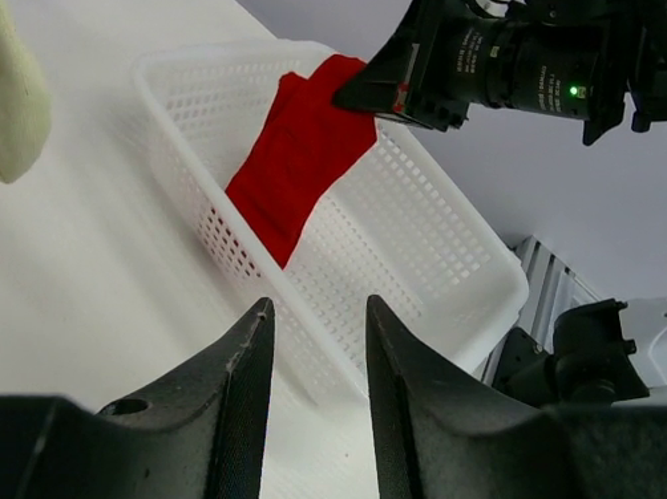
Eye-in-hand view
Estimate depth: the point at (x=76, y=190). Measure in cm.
42.5
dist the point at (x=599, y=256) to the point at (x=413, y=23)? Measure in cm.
54.5
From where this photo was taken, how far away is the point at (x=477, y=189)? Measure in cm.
78.5
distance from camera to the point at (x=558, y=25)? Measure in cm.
29.7
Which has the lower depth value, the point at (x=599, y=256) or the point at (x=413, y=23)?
point at (x=413, y=23)
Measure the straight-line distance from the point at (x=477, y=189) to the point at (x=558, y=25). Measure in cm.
49.7
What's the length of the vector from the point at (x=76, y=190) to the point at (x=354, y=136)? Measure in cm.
23.4
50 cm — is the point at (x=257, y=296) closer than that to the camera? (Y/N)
Y
